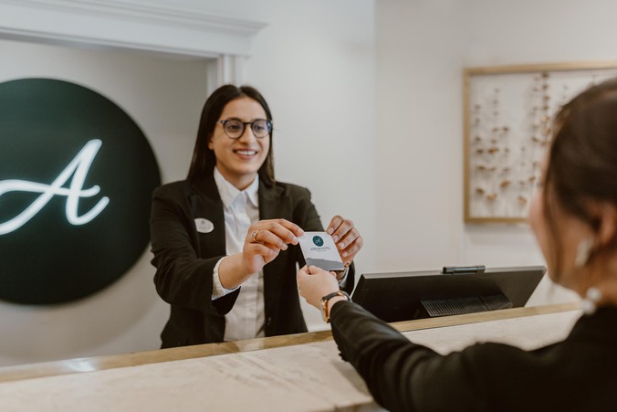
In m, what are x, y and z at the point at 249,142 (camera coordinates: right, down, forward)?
(-0.21, -0.23, 2.16)

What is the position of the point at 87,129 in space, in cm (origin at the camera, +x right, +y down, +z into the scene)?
(-141, -49, 392)

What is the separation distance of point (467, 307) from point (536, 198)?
37.6 inches

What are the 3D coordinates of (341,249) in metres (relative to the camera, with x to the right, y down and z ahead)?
(0.09, 0.12, 1.73)

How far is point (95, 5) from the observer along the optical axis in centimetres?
289

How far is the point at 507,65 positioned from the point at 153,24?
82.2 inches

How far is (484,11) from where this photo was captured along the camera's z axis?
3.78 metres

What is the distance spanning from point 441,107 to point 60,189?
95.3 inches

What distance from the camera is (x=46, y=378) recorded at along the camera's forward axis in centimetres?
106

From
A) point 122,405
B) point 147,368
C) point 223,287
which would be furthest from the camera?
point 223,287

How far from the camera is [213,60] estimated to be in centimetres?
338

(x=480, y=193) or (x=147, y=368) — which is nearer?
(x=147, y=368)

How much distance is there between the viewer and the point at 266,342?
4.34ft

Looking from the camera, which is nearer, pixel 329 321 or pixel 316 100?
pixel 329 321

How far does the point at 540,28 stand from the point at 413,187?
4.01 ft

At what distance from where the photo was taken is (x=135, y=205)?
13.5 feet

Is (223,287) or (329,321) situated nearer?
(329,321)

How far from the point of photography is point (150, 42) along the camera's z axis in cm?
305

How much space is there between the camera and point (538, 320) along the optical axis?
1.57 meters

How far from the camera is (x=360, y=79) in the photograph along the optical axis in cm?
373

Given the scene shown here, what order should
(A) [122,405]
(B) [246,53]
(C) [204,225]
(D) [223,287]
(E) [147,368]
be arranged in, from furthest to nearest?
(B) [246,53]
(C) [204,225]
(D) [223,287]
(E) [147,368]
(A) [122,405]

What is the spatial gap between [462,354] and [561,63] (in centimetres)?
328

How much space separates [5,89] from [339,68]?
6.48 feet
